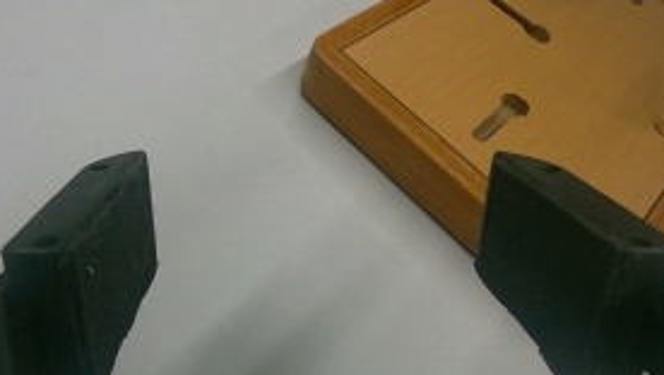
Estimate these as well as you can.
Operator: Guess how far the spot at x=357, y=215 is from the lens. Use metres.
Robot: 0.168 metres.
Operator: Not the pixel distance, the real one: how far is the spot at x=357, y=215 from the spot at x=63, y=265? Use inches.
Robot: 4.3 inches.
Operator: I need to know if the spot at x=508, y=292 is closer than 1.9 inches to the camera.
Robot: No.
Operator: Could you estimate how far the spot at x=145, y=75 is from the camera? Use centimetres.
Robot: 17.6 centimetres.
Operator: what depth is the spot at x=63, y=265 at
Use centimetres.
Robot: 6.7 centimetres.
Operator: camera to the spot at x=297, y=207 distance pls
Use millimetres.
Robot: 163 millimetres.
